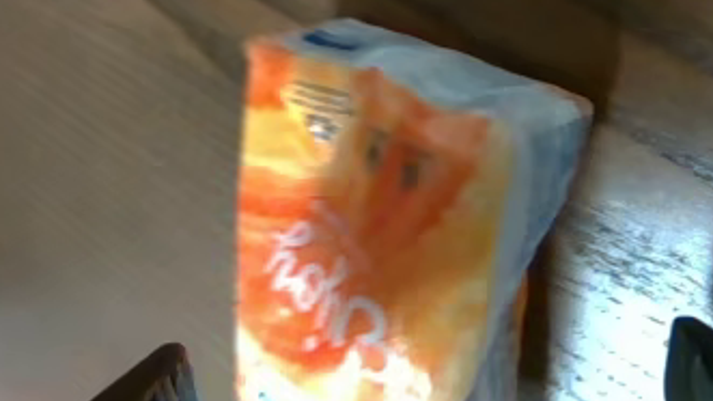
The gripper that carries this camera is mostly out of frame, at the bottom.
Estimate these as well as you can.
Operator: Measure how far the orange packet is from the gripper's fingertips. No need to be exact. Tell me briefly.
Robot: I estimate 0.03 meters.
